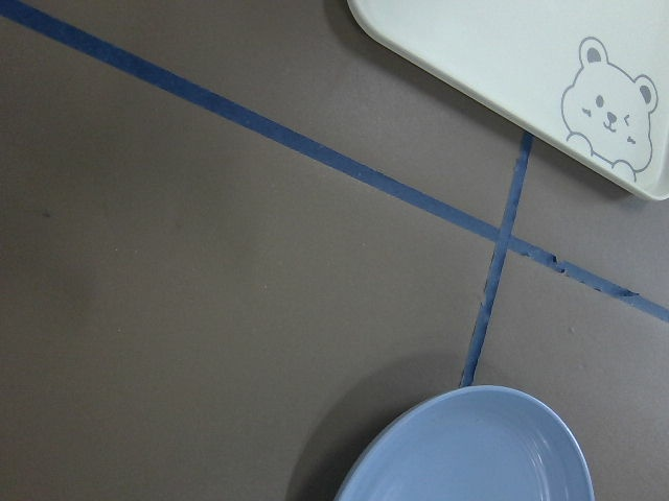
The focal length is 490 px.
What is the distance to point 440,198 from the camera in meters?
0.30

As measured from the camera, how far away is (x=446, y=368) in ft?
1.00

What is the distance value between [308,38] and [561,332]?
0.853 ft

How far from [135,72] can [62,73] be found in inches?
1.25

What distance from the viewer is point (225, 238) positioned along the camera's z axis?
9.84 inches

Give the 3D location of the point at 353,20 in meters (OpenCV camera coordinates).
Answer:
(0.011, -0.136, 0.283)

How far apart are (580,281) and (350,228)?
0.619 ft

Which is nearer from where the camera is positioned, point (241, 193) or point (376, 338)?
point (241, 193)

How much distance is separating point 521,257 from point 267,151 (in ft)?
0.61

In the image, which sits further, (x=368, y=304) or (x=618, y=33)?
(x=618, y=33)

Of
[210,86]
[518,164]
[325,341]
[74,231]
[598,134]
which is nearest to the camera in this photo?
[74,231]

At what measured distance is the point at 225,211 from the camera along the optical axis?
0.25m

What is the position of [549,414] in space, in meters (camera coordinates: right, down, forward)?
(0.134, 0.102, 0.305)

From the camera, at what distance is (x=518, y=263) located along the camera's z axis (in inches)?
13.00

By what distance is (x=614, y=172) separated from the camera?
351mm

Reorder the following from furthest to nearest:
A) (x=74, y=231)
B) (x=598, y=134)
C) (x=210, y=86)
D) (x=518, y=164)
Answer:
(x=598, y=134), (x=518, y=164), (x=210, y=86), (x=74, y=231)

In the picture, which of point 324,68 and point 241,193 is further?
point 324,68

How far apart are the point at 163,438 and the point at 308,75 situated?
0.20m

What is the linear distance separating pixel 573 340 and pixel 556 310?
0.03 meters

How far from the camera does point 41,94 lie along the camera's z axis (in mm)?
220

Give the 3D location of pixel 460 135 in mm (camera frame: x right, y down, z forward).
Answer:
(80, -76, 312)

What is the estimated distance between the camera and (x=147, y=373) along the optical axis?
0.23 m

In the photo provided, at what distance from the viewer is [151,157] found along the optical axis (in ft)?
0.78
